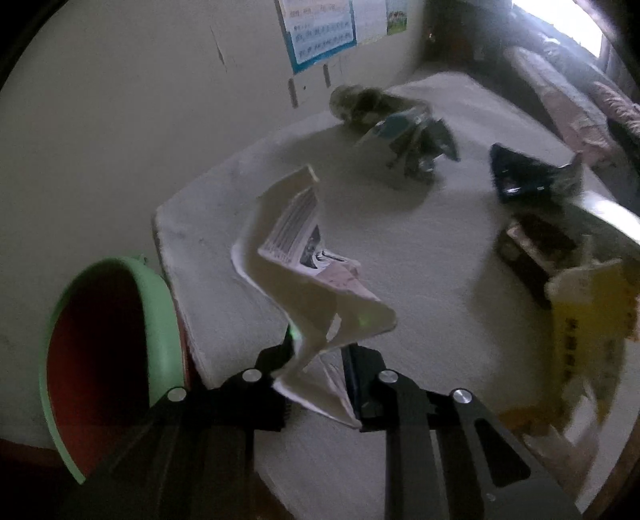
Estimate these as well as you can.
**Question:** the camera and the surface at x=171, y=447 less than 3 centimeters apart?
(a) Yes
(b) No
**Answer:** (b)

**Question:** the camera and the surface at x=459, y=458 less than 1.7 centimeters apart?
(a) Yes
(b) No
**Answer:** (b)

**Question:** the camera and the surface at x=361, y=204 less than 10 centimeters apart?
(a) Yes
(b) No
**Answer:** (b)

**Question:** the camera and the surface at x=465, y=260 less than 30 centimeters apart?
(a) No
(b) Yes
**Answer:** (b)

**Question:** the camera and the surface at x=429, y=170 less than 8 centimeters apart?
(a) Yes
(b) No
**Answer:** (b)

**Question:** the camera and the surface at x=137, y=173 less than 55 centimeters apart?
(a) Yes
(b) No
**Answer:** (a)

